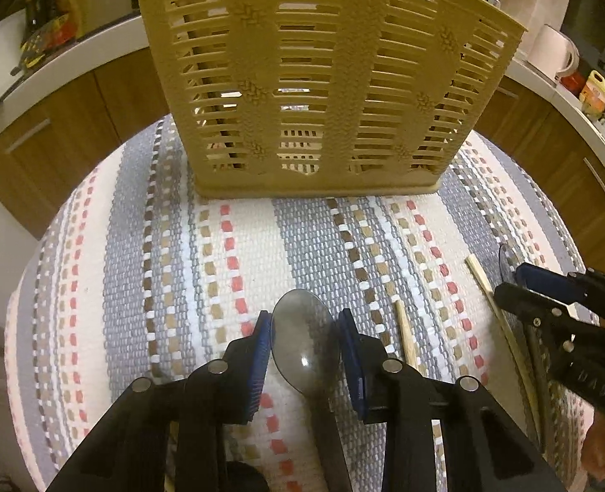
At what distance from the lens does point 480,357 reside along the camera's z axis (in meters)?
0.120

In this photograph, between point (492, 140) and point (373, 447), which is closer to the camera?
point (373, 447)

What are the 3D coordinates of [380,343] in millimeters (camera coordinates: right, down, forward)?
(29, 37, 89)

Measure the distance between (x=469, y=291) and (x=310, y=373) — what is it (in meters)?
0.115

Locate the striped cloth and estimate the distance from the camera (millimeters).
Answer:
(207, 271), 141 millimeters

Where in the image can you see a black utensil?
[244,485]

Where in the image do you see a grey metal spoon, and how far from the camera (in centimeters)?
(303,346), 11.0 centimeters

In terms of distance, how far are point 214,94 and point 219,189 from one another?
0.069 metres

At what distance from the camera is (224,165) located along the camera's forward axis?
0.486 feet

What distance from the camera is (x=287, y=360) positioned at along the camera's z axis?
0.358ft

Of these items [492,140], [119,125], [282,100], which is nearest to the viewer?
[282,100]

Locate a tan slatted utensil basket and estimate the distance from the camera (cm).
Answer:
(328, 86), 10.1 cm

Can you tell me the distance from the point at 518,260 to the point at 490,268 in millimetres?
40

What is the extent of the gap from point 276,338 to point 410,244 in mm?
101

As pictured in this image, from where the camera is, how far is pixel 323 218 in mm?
161

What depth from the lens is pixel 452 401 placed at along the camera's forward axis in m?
0.059

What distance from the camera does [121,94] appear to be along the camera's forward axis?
26.2 centimetres

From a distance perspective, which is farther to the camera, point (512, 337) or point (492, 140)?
point (492, 140)

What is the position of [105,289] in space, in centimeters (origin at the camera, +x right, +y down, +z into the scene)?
(-12.9, 2.7, 13.0)

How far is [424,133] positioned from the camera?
0.418 ft

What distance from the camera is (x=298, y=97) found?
0.348ft
